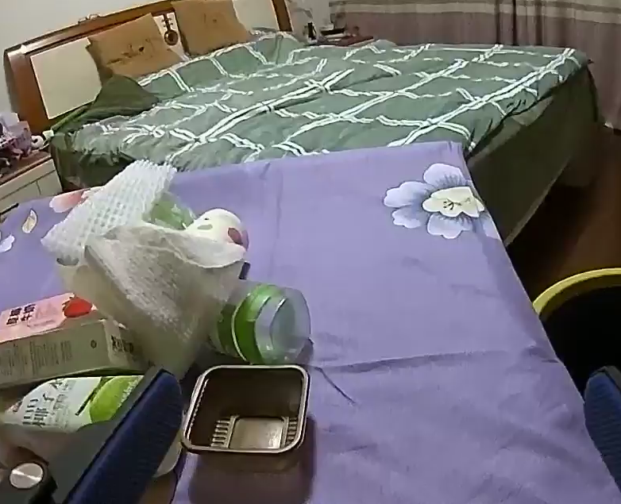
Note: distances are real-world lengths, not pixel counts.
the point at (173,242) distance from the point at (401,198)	0.27m
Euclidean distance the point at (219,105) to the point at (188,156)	0.51m
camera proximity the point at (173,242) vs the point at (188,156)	the point at (173,242)
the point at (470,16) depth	2.93m
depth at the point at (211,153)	1.31m
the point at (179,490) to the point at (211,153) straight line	1.15m
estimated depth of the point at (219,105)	1.78m
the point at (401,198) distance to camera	0.51m
